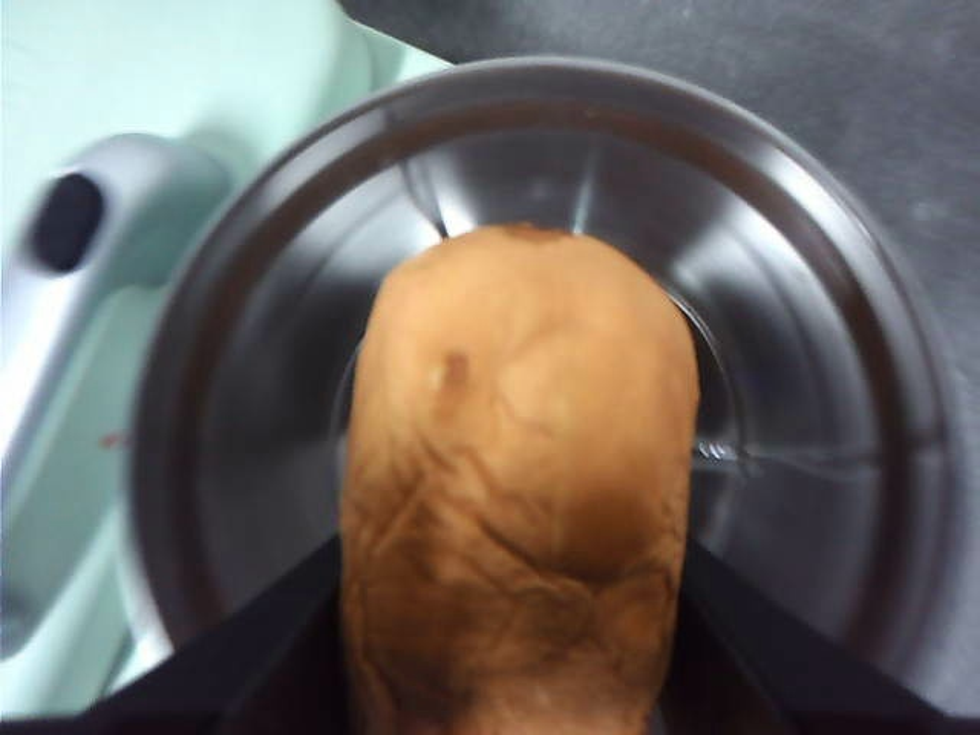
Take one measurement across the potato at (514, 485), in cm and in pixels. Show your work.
Actual size ≈ 4.4 cm
Endpoints: (343, 471), (687, 501)
Size in the image = sqrt((687 - 343)^2 + (501 - 471)^2) = 345 px
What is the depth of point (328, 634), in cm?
9.1
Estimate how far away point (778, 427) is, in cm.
14.8
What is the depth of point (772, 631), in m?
0.08
